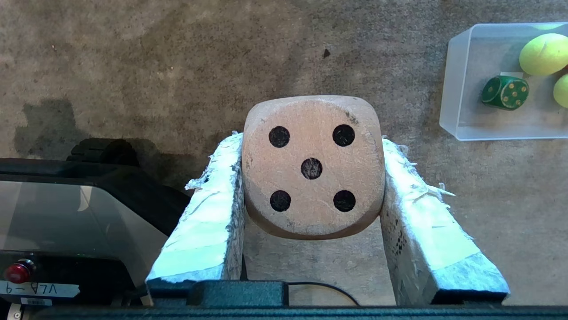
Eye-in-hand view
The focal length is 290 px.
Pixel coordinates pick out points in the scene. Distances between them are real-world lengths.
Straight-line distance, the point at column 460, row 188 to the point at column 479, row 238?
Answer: Around 14.0 cm.
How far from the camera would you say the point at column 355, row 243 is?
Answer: About 67.2 cm.
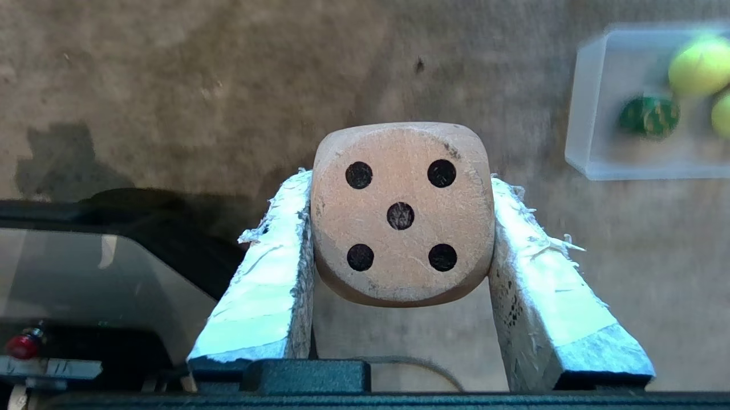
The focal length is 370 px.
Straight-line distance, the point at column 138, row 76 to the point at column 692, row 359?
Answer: Around 105.6 cm.
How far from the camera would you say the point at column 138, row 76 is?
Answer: About 53.2 cm.
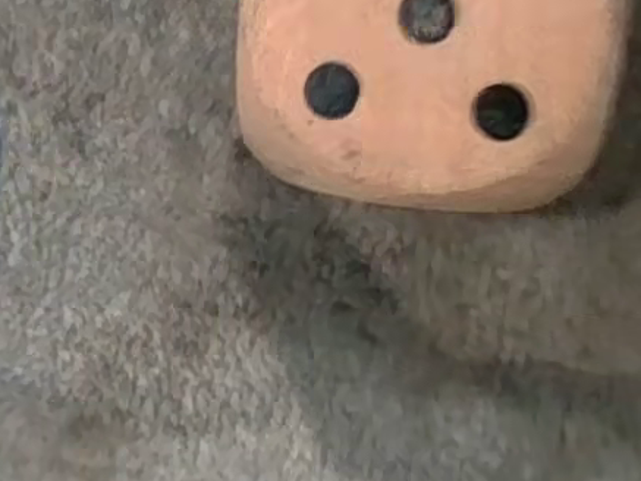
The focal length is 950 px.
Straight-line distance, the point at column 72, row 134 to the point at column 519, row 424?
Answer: Around 11.4 cm.
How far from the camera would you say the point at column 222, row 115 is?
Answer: About 19.9 cm.
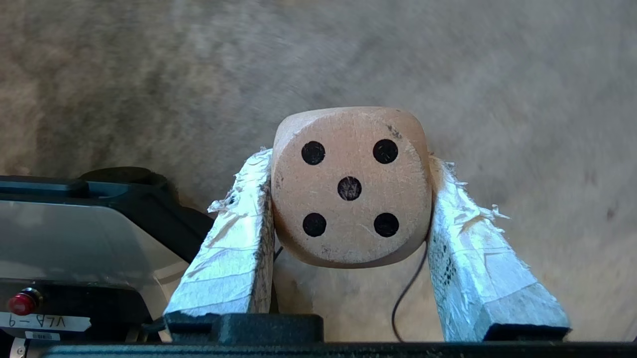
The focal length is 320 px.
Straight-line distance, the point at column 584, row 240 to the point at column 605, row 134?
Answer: Around 20.4 cm.
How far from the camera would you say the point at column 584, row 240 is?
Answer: About 61.3 cm.
